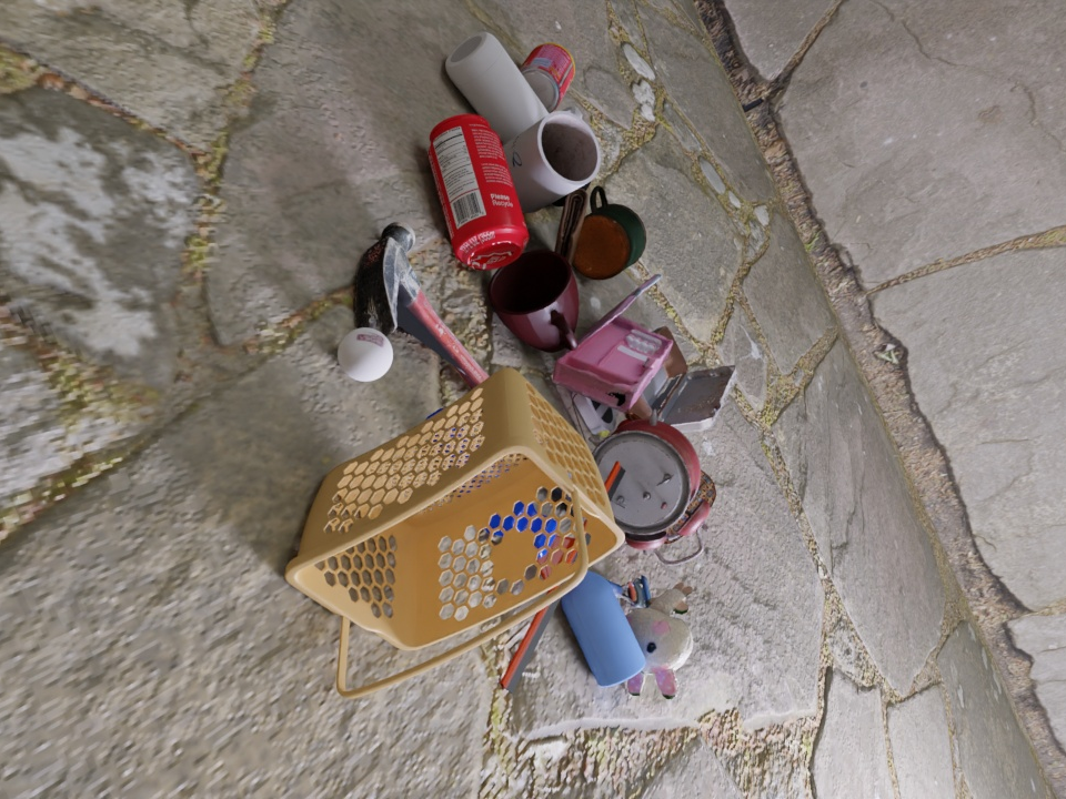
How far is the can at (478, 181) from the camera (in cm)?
100.5
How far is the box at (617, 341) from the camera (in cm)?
113.9
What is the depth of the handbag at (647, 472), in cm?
110.4
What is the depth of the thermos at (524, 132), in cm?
122.0
